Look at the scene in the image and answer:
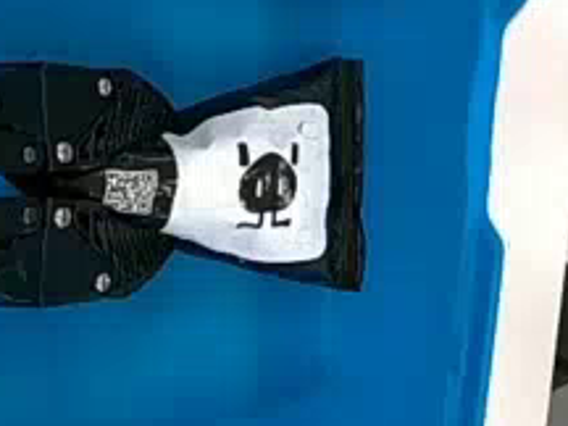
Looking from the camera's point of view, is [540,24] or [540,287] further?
[540,287]

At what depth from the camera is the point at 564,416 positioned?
6.294ft

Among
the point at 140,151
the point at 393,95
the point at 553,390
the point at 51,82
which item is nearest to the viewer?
the point at 51,82

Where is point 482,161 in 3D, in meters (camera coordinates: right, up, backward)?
(0.074, 0.019, -0.204)

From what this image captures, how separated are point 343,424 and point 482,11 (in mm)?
181

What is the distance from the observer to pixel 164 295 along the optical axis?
23.0 centimetres

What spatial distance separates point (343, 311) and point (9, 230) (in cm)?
15.9

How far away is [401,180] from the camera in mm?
226

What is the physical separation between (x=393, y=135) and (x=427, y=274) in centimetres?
5.8

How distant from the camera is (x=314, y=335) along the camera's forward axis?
0.268 metres

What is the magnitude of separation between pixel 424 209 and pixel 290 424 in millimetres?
112

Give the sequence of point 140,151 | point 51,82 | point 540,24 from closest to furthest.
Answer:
point 51,82 < point 140,151 < point 540,24

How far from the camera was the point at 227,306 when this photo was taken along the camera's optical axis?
24.4cm

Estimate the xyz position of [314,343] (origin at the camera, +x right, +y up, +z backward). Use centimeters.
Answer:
(1.5, -6.0, -26.8)

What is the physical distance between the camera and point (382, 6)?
0.222m

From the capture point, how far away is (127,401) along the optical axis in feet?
0.754

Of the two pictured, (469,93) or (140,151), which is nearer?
(140,151)

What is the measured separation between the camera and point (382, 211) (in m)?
0.234

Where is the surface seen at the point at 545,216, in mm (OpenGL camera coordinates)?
(167, -3, -347)

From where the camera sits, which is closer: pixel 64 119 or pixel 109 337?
pixel 64 119

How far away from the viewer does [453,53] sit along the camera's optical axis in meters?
0.202

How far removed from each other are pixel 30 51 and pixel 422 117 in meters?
0.136

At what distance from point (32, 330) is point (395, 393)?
0.140m
